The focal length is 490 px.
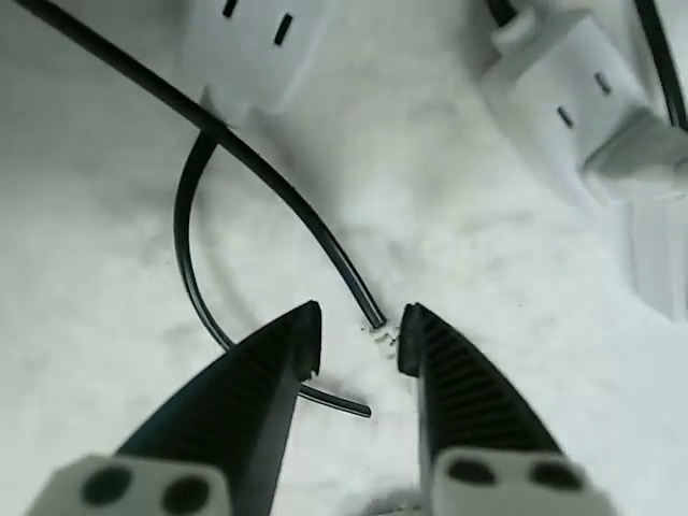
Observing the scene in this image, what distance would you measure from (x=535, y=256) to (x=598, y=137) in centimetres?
4.2

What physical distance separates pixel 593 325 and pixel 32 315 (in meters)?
0.189

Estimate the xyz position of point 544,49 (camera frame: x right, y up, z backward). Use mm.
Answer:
(60, 58, -142)

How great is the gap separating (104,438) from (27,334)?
0.044 meters

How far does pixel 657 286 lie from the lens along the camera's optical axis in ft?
0.567

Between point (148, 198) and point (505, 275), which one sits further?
point (505, 275)

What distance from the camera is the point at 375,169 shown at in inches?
5.80

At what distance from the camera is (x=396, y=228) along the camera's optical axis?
0.507 feet

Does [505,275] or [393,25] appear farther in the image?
[505,275]

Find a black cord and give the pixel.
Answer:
(287, 191)

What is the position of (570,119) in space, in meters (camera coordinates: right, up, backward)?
(0.071, 0.040, -0.149)

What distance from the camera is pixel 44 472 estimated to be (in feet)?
0.547

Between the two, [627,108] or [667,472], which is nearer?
[627,108]

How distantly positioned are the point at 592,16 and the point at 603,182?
0.161 feet

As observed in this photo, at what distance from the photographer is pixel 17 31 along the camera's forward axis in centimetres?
11.9

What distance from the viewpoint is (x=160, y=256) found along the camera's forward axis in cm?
14.6

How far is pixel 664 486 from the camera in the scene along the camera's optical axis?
0.725ft

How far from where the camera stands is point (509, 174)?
154 mm
